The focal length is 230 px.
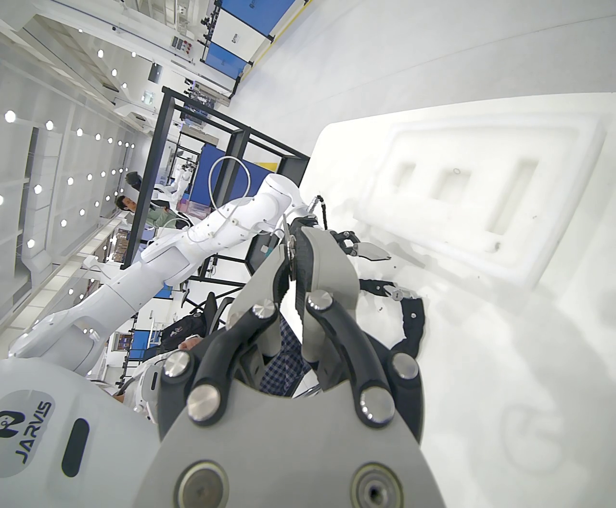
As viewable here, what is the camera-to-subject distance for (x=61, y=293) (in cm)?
464.3

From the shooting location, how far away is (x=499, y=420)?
25.1cm

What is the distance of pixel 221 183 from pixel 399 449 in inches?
53.96

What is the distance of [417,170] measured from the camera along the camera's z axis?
393mm

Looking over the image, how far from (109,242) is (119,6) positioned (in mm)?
4866

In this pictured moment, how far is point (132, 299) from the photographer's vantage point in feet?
1.49

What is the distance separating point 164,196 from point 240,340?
3.01m

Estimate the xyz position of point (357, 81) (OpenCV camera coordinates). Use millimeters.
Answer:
(457, -1230, 1684)

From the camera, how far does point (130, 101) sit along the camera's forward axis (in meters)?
5.38

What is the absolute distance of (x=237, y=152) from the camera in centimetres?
104.8

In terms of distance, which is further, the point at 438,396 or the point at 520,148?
the point at 438,396

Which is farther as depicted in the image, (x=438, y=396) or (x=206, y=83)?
(x=206, y=83)

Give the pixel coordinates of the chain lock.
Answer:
[411, 313]

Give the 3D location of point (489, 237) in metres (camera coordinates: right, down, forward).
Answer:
(0.250, -0.007, 0.283)

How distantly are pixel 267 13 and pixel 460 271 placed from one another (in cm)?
489.5

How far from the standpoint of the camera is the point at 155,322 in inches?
158.85

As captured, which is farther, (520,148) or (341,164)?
(341,164)

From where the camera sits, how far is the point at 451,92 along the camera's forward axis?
105.2 centimetres
